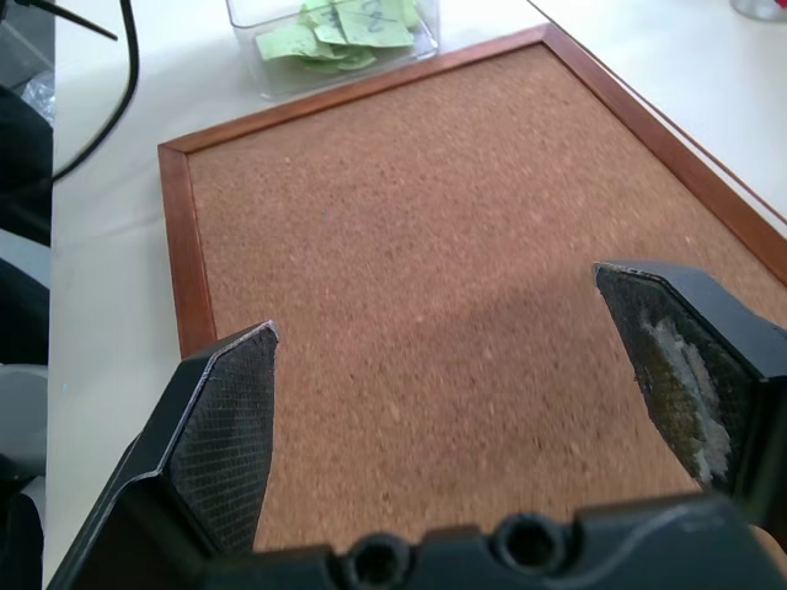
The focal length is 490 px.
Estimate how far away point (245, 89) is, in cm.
36.5
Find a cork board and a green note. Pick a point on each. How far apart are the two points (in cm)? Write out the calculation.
Cork board: pixel (416, 228), depth ≈ 26.5 cm
Green note: pixel (373, 23), depth ≈ 36.0 cm
Difference in the image plane ≈ 16.9 cm
Depth difference = 36.0 - 26.5 = 9.5 cm
Total distance = √(difference in the image plane² + depth difference²) = √(16.9² + 9.5²) = 19.4 cm
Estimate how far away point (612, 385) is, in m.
0.207
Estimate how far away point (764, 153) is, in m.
0.280
